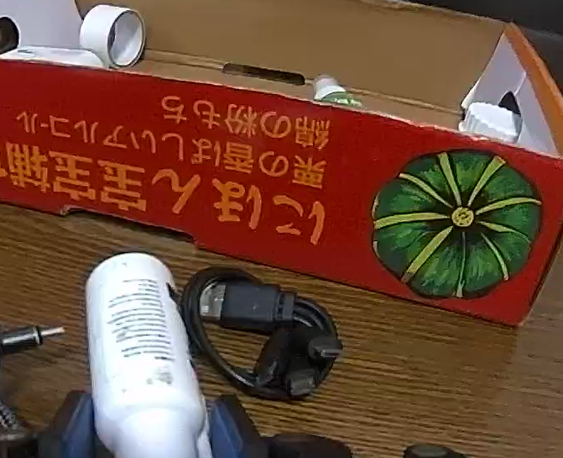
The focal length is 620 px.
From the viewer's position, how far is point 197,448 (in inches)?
5.05

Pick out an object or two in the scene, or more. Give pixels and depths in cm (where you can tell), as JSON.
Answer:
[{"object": "white bottle", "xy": [148, 369], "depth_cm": 13.6}, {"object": "black cable", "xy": [262, 327]}, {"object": "red cardboard box", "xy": [153, 176], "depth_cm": 23.1}]

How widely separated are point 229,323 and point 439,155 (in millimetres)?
88

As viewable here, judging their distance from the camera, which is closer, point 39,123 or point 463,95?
point 39,123

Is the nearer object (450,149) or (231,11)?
(450,149)

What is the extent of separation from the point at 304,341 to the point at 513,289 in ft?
0.282

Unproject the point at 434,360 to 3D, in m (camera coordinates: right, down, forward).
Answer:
(0.054, 0.044, 0.209)

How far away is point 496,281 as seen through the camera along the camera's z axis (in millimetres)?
218

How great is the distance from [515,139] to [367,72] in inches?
6.30

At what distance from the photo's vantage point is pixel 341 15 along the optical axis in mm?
403

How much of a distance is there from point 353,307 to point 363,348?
0.021 metres

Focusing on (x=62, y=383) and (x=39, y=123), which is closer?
(x=62, y=383)

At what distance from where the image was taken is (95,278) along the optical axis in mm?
183

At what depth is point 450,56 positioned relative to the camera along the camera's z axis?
398 mm

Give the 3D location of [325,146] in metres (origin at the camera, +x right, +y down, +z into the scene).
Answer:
(0.015, -0.027, 0.208)

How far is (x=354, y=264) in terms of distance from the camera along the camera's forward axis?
231mm

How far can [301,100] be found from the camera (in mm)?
201

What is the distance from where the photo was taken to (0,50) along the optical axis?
35.9cm
